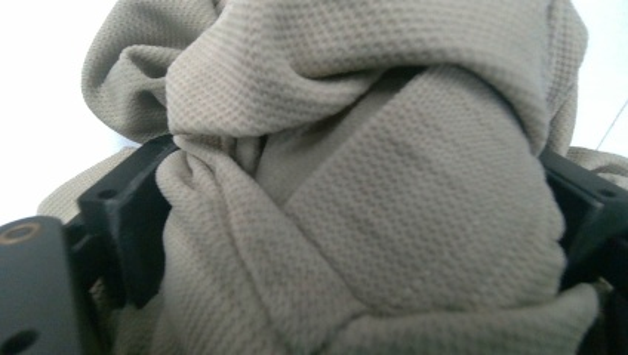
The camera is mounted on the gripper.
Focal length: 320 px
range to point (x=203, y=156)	6.6 cm.
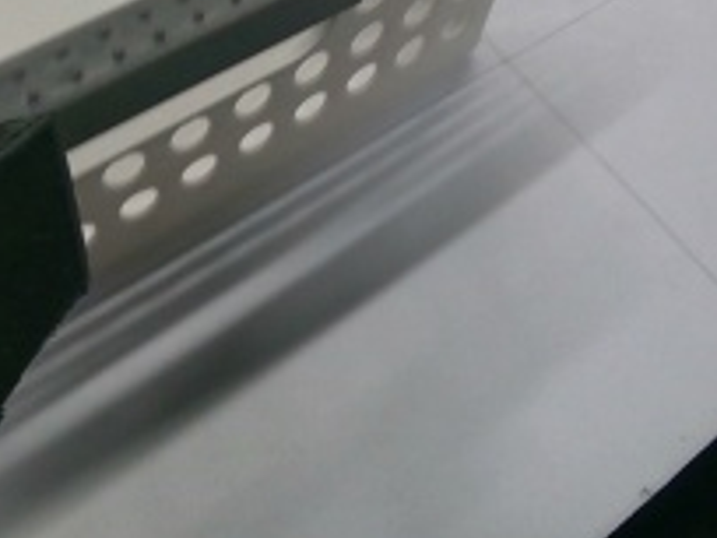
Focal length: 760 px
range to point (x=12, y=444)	16.4 cm.
